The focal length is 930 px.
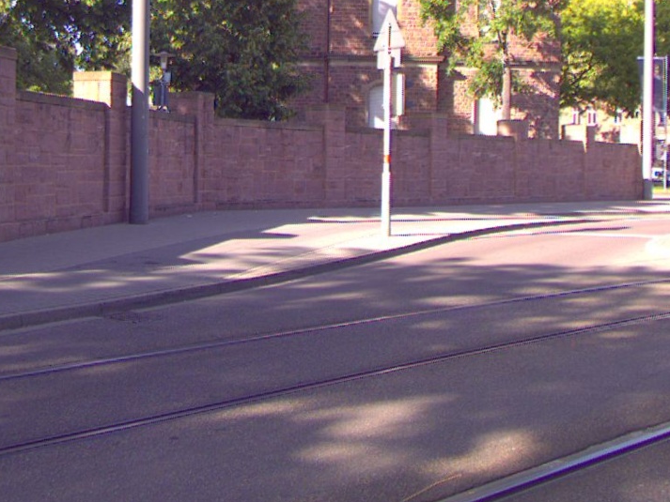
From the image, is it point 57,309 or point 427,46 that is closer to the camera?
point 57,309

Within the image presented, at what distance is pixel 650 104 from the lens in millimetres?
46599

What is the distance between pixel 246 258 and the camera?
12.1 m

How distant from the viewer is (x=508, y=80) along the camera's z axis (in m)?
42.2

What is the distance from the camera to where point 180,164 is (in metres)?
20.3

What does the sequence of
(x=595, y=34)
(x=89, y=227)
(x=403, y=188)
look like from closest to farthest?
1. (x=89, y=227)
2. (x=403, y=188)
3. (x=595, y=34)

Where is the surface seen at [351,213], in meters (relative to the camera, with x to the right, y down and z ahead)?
(0.33, -0.81, 20.89)

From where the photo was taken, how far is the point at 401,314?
9.13 meters

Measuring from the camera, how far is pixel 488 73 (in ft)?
138

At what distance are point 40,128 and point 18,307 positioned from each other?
6.43m

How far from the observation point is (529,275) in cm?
1251

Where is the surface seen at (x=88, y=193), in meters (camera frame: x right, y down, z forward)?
(-4.26, -0.93, 15.66)

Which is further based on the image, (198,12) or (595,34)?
(595,34)

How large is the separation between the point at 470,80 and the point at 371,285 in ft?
111

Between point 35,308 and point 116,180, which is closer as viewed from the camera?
point 35,308

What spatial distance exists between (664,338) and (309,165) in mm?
16306

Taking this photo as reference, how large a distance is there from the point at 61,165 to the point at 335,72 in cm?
3011

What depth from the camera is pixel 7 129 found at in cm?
1268

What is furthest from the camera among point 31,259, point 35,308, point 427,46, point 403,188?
point 427,46

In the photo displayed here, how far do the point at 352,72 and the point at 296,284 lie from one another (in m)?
34.1

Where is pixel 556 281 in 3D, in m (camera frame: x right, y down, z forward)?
(2.68, 0.33, 12.42)

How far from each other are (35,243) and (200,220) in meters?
4.99

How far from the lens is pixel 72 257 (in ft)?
36.5
